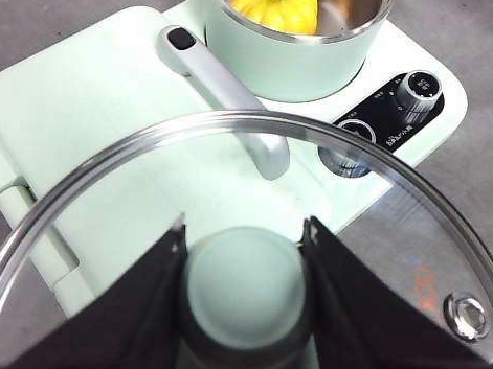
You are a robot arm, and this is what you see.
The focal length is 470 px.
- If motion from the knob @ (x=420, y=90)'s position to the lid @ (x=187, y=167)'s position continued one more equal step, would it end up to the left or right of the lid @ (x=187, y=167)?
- left
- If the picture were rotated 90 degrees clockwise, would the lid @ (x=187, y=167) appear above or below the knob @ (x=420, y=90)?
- above
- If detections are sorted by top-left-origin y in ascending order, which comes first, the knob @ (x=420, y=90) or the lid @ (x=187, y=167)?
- the knob
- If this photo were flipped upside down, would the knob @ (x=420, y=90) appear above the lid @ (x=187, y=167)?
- no
